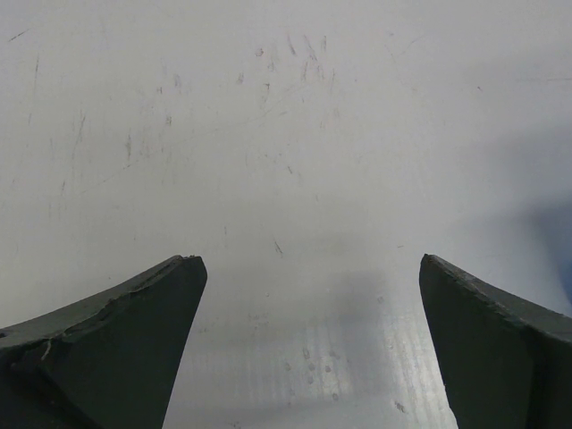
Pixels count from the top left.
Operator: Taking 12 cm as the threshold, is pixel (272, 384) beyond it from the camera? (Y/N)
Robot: Y
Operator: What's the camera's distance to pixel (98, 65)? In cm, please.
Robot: Roughly 23.7 cm from the viewpoint.
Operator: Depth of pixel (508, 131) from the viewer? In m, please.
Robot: That's 0.220 m.
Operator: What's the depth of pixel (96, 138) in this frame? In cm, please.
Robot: Somewhere near 22.2 cm.
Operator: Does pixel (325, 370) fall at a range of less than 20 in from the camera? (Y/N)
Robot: Y
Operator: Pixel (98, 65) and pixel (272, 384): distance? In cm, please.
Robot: The distance is about 20.5 cm.
